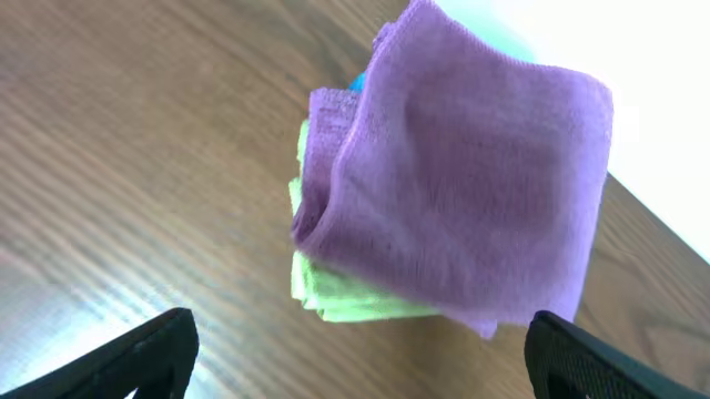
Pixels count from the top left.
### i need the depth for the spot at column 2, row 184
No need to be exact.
225 mm

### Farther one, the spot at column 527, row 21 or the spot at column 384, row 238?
The spot at column 527, row 21

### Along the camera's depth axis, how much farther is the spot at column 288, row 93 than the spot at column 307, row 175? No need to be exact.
121 mm

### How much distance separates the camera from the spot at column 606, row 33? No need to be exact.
271 mm

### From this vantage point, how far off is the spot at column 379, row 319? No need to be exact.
278 mm

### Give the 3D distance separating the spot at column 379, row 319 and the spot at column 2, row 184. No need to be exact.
267 mm

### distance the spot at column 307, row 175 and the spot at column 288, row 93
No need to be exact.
144 mm

